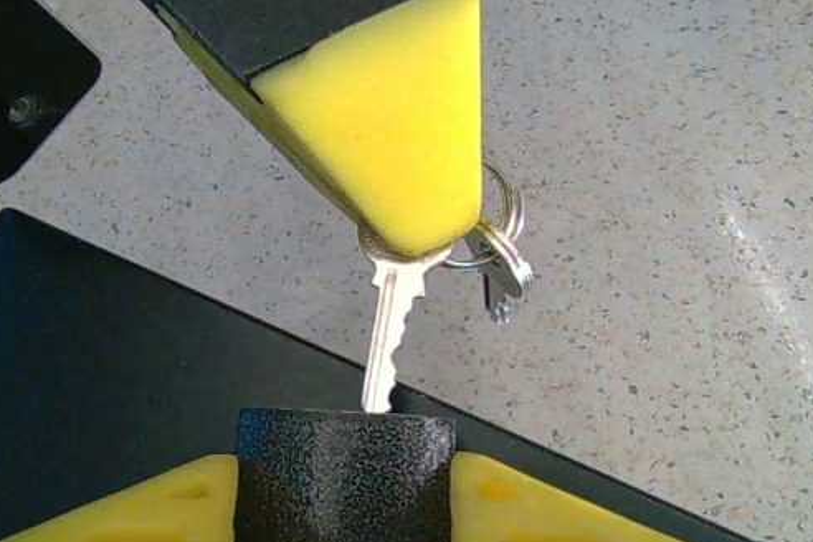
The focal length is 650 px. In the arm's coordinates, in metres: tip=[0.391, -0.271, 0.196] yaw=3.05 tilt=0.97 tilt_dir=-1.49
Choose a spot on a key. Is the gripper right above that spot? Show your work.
Key: pixel (382, 337)
Where the gripper would land: (340, 498)
Gap right in the picture ≈ 0.007 m
Gap up in the picture ≈ 0.024 m
Picture right, in the arm's axes = (cos(yaw), sin(yaw)) = (cos(3.05), sin(3.05)) = (-0.996, 0.091)
Picture up, in the arm's axes = (-sin(yaw), cos(yaw)) = (-0.091, -0.996)
Move = gap right * picture right + gap up * picture up = 0.007 * (-0.996, 0.091) + 0.024 * (-0.091, -0.996) = (-0.009, -0.023) m
Target = tip + move = (0.391, -0.271) + (-0.009, -0.023) = (0.382, -0.294) m
Distance to move = sqrt((-0.009)^2 + (-0.023)^2) = 0.025 m
Lined up (within 0.02 m)? 0.025 >= 0.02, so no
